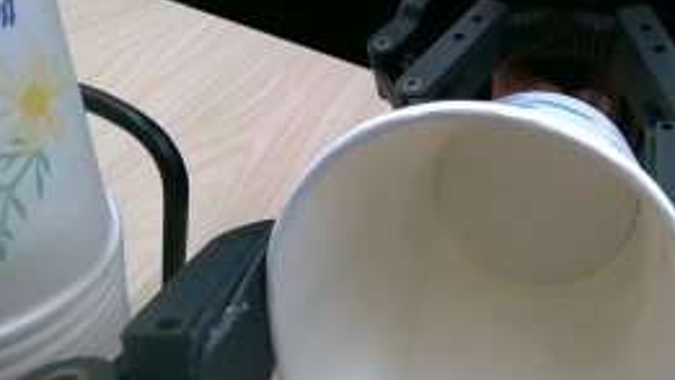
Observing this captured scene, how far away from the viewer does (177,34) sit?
0.520 meters

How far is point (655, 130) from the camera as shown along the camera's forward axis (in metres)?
0.126

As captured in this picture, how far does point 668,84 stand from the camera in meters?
0.136

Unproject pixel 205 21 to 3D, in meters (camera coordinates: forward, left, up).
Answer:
(0.559, 0.120, 0.157)

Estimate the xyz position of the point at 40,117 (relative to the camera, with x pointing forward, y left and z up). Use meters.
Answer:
(0.108, 0.052, 0.013)

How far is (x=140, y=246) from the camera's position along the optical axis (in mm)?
300

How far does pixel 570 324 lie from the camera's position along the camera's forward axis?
0.101 metres

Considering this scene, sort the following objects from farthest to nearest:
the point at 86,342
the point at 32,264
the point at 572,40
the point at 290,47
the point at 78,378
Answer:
1. the point at 290,47
2. the point at 572,40
3. the point at 86,342
4. the point at 32,264
5. the point at 78,378

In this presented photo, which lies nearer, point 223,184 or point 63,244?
point 63,244

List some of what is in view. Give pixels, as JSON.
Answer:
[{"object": "black wire holder", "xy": [174, 184]}]

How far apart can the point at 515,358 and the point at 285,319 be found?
1.76 inches

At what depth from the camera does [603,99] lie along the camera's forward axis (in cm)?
18.9

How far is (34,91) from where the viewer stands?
0.106 m

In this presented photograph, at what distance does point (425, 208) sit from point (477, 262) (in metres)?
0.018

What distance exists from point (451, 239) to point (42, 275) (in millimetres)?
84

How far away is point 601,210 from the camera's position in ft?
0.341

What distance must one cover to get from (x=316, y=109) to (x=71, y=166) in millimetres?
350

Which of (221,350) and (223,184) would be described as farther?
(223,184)
